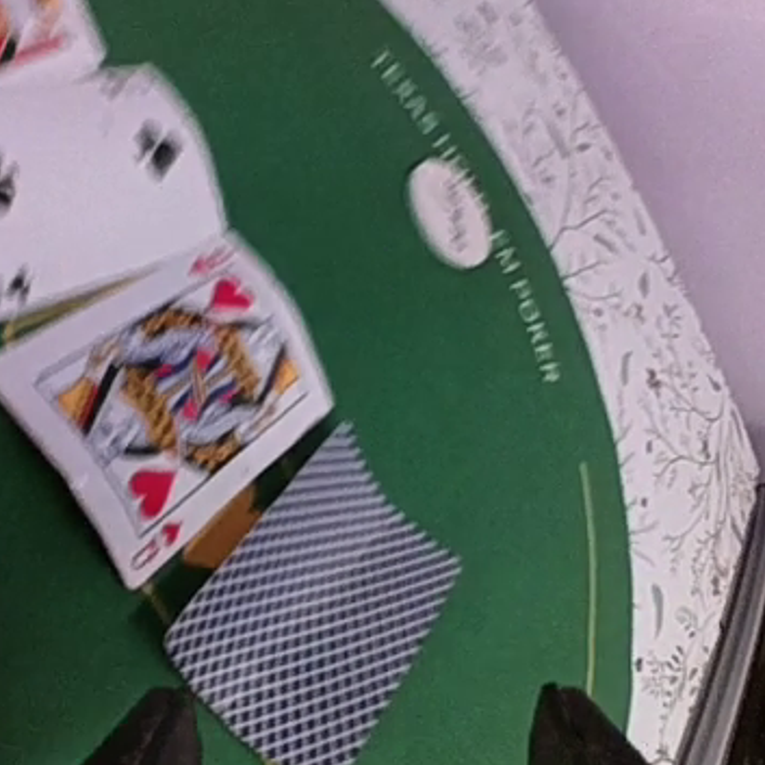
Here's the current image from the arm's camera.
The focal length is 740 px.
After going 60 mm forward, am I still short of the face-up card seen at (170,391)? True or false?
true
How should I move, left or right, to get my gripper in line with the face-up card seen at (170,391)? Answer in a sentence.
Measured against the claw, the face-up card seen at (170,391) lies left.
